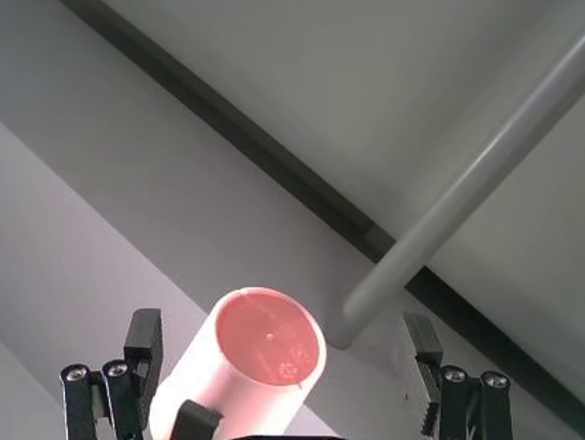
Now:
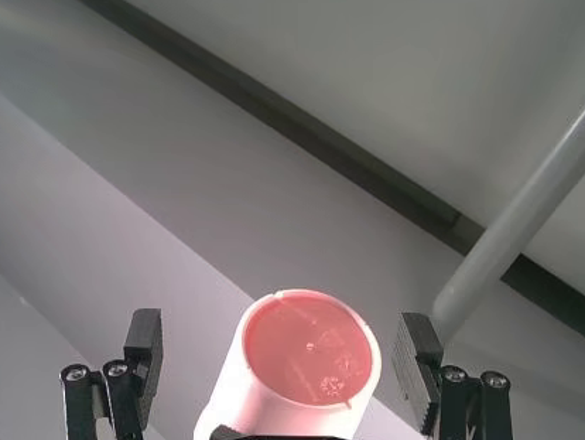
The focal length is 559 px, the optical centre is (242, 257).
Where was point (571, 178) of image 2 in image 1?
[473, 203]
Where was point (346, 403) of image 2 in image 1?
[299, 385]
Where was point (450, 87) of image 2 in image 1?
[376, 106]
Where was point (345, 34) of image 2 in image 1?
[285, 43]
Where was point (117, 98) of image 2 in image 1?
[52, 74]
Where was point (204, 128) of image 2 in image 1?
[139, 115]
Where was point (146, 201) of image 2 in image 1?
[77, 183]
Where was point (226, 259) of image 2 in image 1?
[154, 247]
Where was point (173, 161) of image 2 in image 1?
[106, 145]
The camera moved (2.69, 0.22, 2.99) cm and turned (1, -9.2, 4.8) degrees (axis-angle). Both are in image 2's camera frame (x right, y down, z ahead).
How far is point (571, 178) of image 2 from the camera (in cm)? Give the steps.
Same point in image 1: (473, 203)
Lens distortion: small
Without the rotation = (473, 203) rotated by (-1, 9.2, -4.8) degrees = (580, 184)
Shift in x = 580 - 571 = 9 px, too small to triangulate
Depth: about 57.1 cm
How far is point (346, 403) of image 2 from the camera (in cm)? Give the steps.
Same point in image 1: (299, 385)
Lens distortion: small
Without the rotation = (299, 385) rotated by (-1, 9.2, -4.8) degrees = (404, 390)
Shift in x = 404 - 346 = 58 px
Pixels from centre = 404 - 242 = 162 px
Depth = (focal length * move right - pixels from centre * move ahead) / shift = (559 * 2.69 - 162 * 2.99) / 58 = (1503.71 - 484.38) / 58 = 1019.33 / 58 = 17.6 cm
